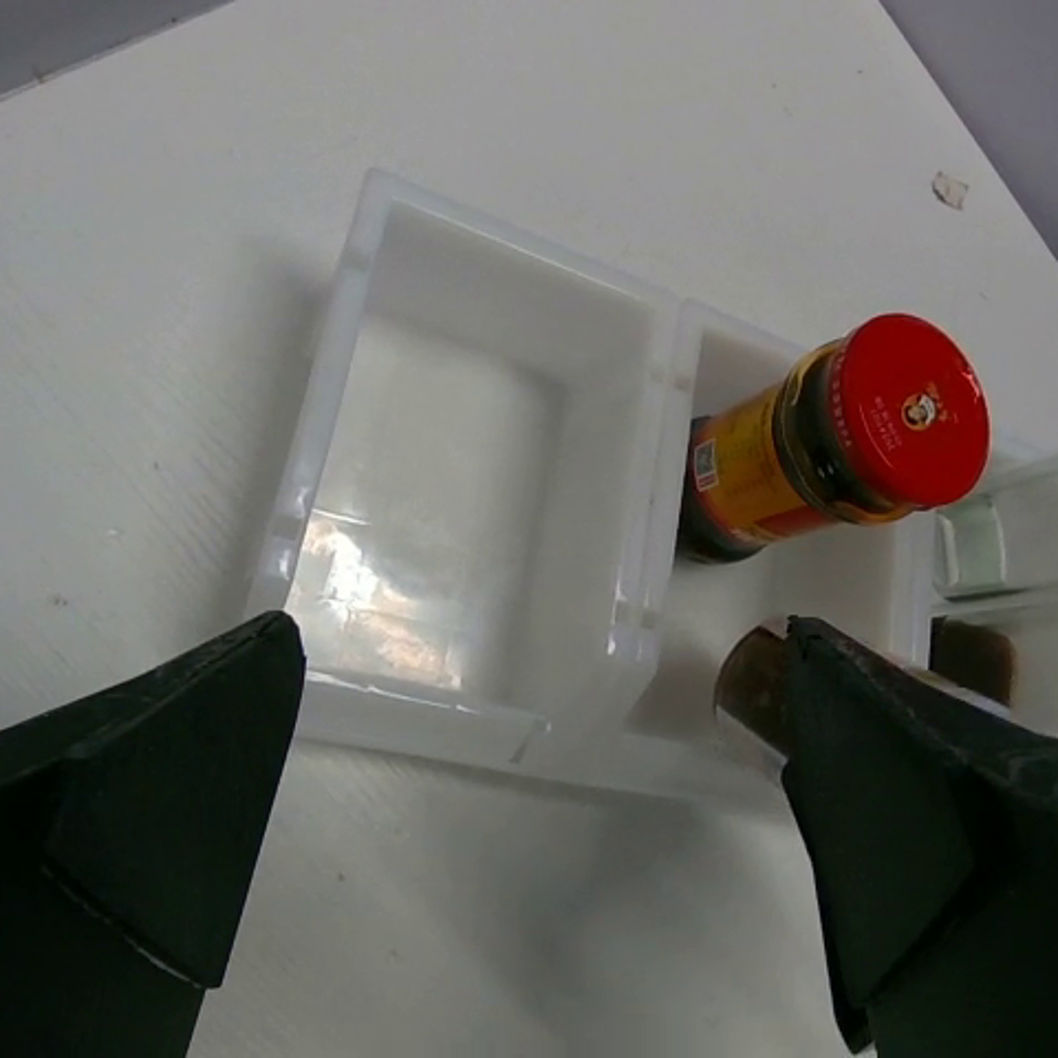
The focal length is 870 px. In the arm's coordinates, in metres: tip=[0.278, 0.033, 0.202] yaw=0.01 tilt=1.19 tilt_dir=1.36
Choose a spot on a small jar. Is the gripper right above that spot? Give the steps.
Small jar: pixel (873, 430)
Spot straight below the gripper: (339, 689)
Error right in the picture: about 0.136 m
Error up in the picture: about 0.078 m
Picture right, in the arm's axes = (cos(yaw), sin(yaw)) = (cos(0.01), sin(0.01)) = (1.000, 0.010)
Picture up, in the arm's axes = (-sin(yaw), cos(yaw)) = (-0.010, 1.000)
Move = error right * picture right + error up * picture up = 0.136 * (1.000, 0.010) + 0.078 * (-0.010, 1.000) = (0.135, 0.079) m
Goal = tip + move = (0.278, 0.033) + (0.135, 0.079) = (0.413, 0.112) m
Distance to move = sqrt(0.135^2 + 0.079^2) = 0.156 m
Lined up (within 0.02 m)? 0.156 >= 0.02, so no
